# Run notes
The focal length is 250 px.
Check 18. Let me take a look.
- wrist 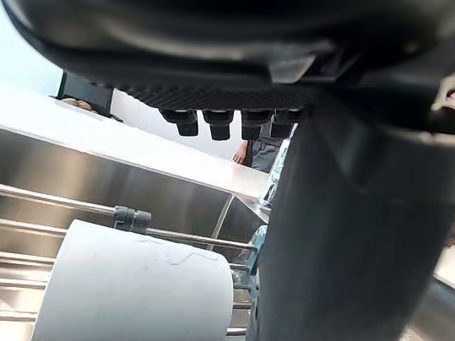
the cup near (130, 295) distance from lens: 13 cm.
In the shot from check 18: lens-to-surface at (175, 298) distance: 14 cm.
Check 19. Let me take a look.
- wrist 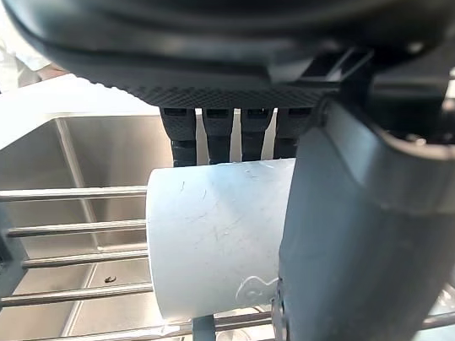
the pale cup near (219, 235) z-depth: 9 cm.
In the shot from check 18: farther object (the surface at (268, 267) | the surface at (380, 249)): The surface at (268, 267).
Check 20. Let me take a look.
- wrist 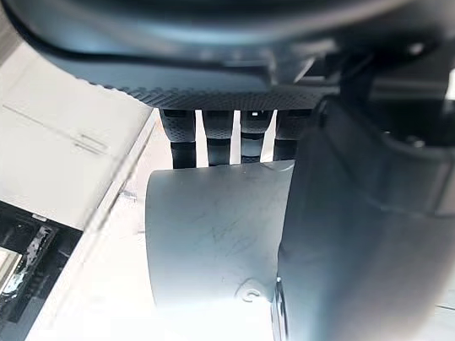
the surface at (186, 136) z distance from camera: 13 cm.
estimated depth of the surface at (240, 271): 10 cm.
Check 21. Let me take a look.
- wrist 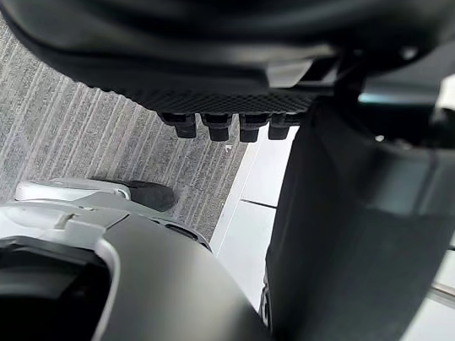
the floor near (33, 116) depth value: 53 cm.
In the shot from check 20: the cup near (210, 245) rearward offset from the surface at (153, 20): 5 cm.
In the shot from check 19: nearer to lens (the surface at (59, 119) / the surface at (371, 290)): The surface at (371, 290).
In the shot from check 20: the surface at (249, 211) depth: 10 cm.
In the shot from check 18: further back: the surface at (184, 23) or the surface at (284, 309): The surface at (284, 309).
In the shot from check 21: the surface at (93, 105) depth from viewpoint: 56 cm.
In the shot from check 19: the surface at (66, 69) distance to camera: 5 cm.
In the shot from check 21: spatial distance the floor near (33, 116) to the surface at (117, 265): 61 cm.
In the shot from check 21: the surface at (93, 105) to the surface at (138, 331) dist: 60 cm.
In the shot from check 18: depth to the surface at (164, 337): 14 cm.
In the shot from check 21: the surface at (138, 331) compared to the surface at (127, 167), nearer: The surface at (138, 331).
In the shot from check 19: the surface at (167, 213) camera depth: 9 cm.
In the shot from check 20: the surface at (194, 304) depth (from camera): 10 cm.
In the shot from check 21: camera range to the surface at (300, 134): 6 cm.
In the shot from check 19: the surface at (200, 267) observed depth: 8 cm.
